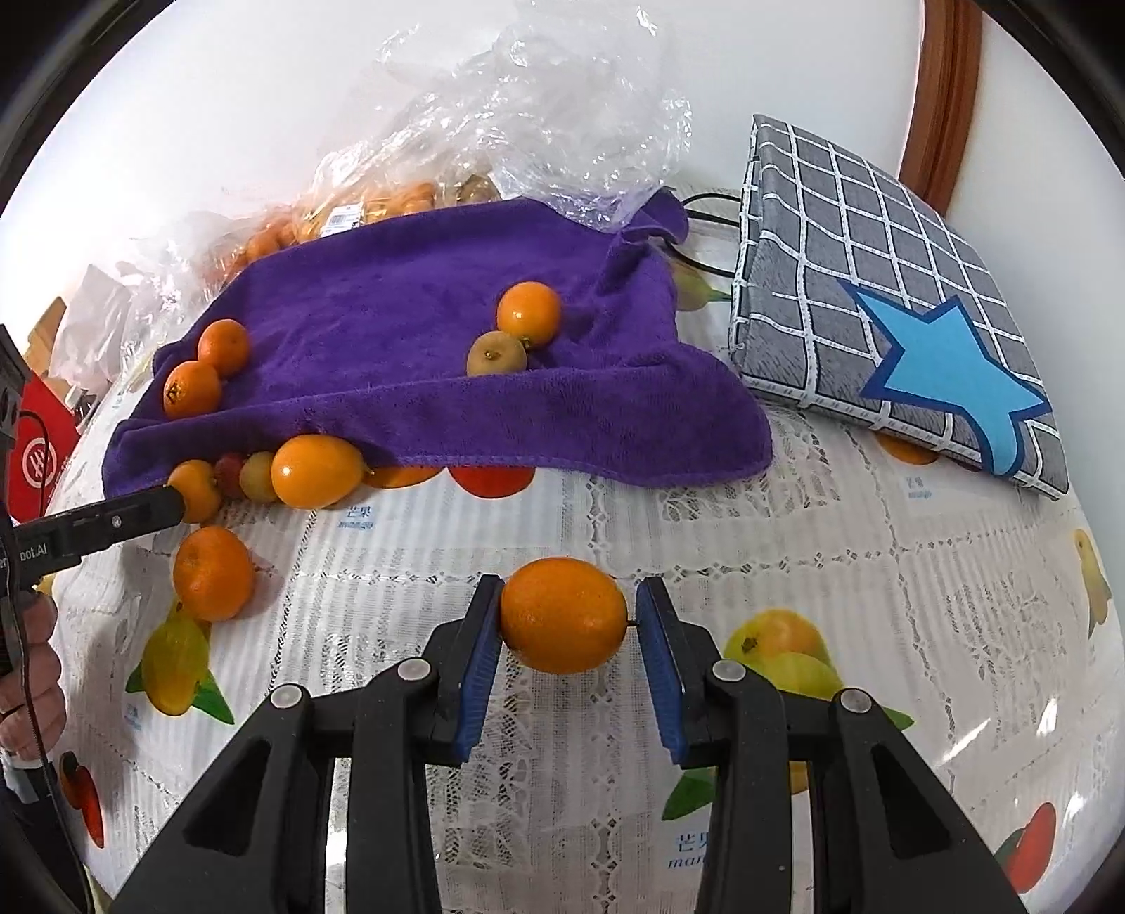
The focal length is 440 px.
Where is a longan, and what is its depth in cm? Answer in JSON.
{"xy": [496, 353], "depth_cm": 17.5}
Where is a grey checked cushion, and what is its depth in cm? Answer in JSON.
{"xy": [865, 281], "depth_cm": 21.3}
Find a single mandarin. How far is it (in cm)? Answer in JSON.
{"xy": [213, 573], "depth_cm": 12.2}
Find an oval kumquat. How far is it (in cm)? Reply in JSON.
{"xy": [563, 615], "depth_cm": 10.0}
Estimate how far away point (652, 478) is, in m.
0.158
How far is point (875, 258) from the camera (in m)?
0.219
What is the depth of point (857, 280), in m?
0.214
